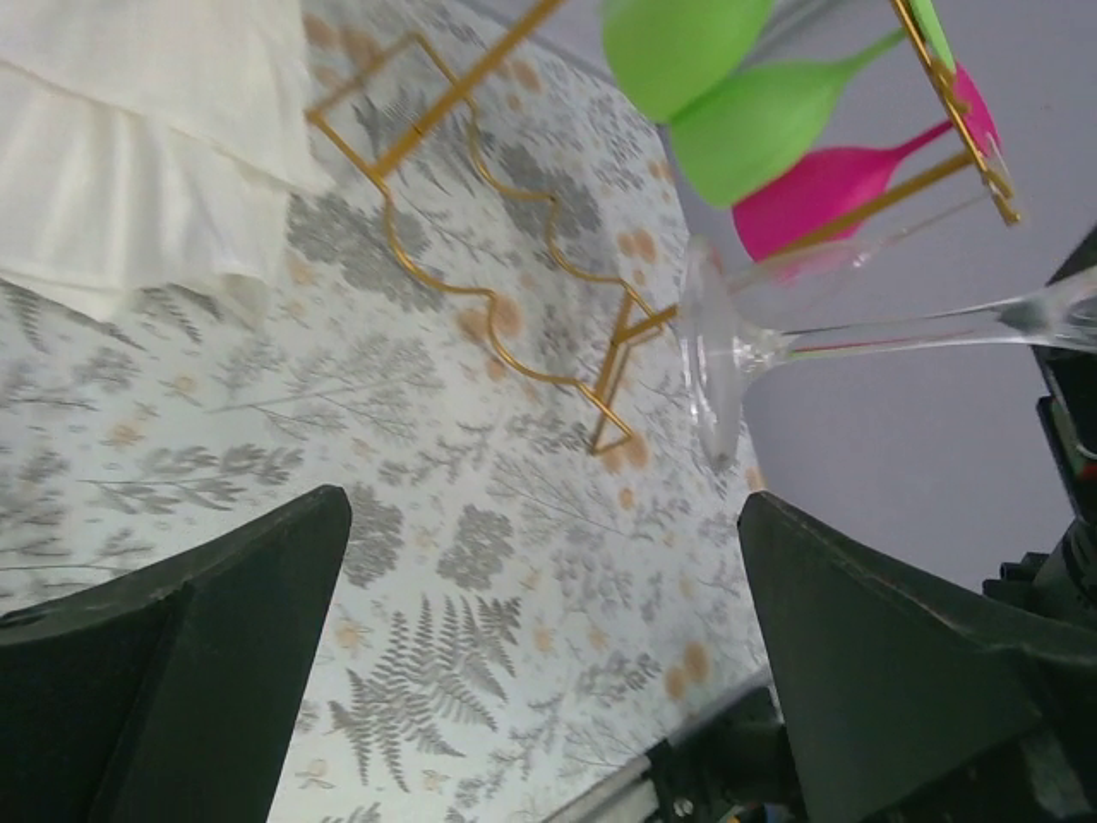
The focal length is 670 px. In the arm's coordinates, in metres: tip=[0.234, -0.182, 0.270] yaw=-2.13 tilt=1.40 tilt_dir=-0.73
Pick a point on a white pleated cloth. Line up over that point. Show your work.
White pleated cloth: pixel (155, 132)
Where the gripper would land: (155, 629)
Offset right in the picture: about -0.072 m
Offset up in the picture: about 0.230 m
Picture right, in the arm's axes = (cos(yaw), sin(yaw)) = (cos(-2.13), sin(-2.13)) = (-0.531, -0.848)
Picture up, in the arm's axes = (-sin(yaw), cos(yaw)) = (0.848, -0.531)
Move = offset right * picture right + offset up * picture up = -0.072 * (-0.531, -0.848) + 0.230 * (0.848, -0.531) = (0.233, -0.061) m
New position = tip + move = (0.234, -0.182) + (0.233, -0.061) = (0.467, -0.243) m
Length of the move = sqrt(0.233^2 + (-0.061)^2) = 0.241 m
Lined up to begin with (within 0.02 m)? 0.241 >= 0.02, so no
